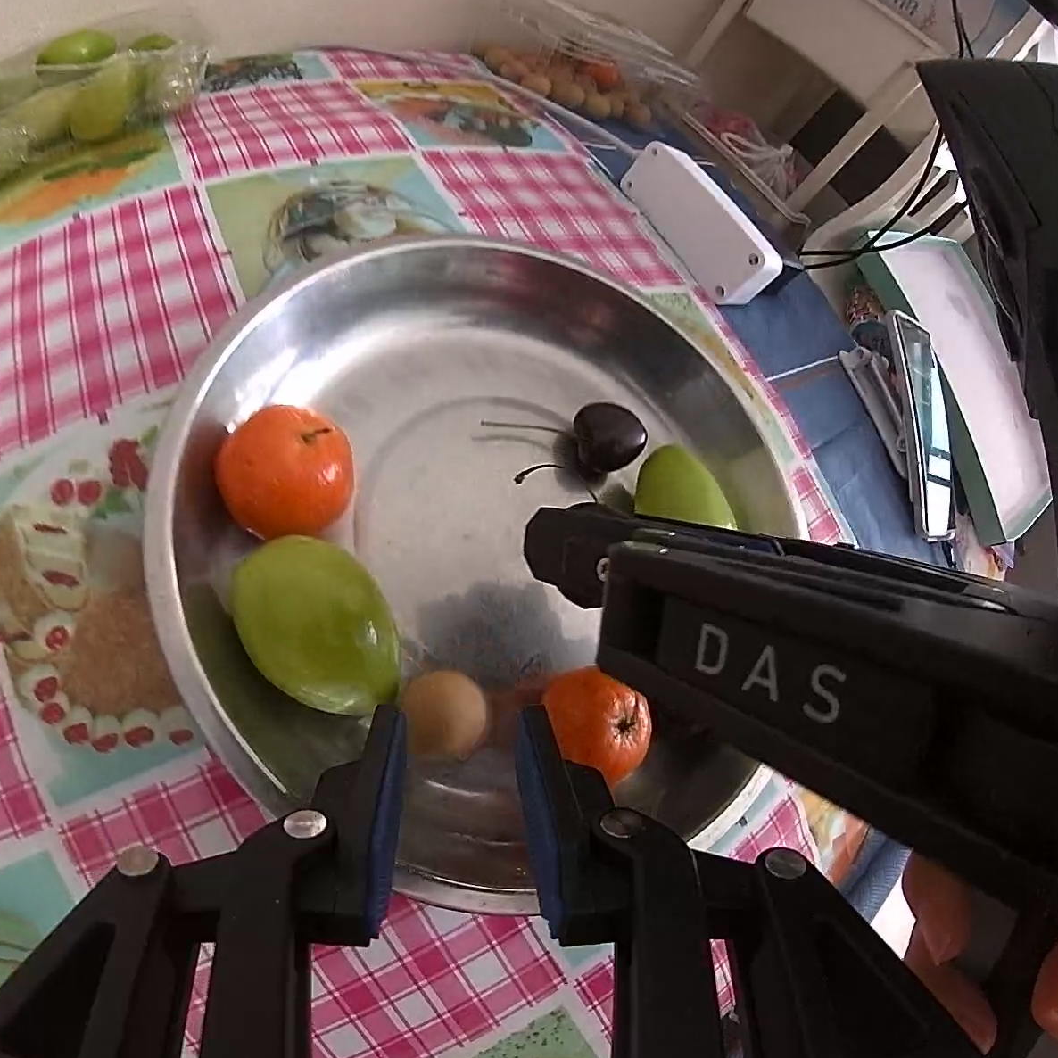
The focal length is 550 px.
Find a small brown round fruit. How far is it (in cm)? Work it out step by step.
Pixel: (445, 707)
Edge pixels: (443, 671), (443, 757)
Size in the image = 757 - 671 = 86 px
Actual size: about 2.4 cm
Distance = focal length * actual size / size in the image = 550 * 2.4 / 86 = 15.3 cm
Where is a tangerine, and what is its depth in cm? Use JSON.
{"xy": [286, 466], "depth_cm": 13.8}
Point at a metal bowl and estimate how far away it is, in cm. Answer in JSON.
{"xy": [420, 341], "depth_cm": 19.8}
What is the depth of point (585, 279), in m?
0.199
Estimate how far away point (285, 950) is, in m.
0.050
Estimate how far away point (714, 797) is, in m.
0.157
